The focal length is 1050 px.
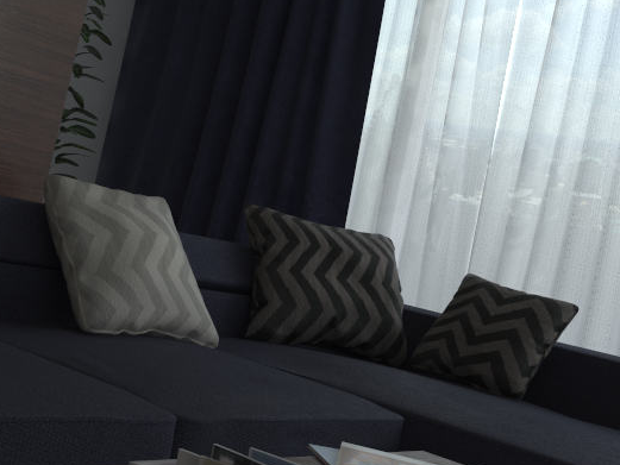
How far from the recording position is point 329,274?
3505 millimetres

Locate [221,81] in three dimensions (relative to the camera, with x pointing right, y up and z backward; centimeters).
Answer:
(-43, 73, -506)

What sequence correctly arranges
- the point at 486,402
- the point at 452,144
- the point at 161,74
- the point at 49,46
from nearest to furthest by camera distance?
the point at 486,402 → the point at 49,46 → the point at 452,144 → the point at 161,74

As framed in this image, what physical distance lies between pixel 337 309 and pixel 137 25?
267 centimetres

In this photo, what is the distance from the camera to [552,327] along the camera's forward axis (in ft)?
10.9

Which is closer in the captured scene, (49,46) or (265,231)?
(265,231)

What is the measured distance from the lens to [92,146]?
548cm

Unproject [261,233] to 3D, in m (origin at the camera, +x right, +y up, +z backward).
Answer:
(-0.16, 0.00, -3.54)

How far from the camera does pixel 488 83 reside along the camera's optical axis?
172 inches

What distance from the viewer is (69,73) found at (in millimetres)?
3976

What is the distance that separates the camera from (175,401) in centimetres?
210

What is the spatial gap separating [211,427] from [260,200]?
2864mm

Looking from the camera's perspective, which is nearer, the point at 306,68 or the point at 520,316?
the point at 520,316

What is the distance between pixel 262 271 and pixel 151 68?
230 cm

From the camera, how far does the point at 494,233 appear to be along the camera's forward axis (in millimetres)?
4282

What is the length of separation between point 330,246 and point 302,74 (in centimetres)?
147

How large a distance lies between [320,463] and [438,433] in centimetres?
107

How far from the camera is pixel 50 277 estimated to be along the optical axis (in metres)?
2.80

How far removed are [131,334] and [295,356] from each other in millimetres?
590

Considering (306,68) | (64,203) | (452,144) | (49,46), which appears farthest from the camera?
(306,68)

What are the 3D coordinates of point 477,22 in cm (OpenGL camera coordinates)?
(70, 89, -443)

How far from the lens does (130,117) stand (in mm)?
5441

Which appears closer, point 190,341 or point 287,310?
point 190,341
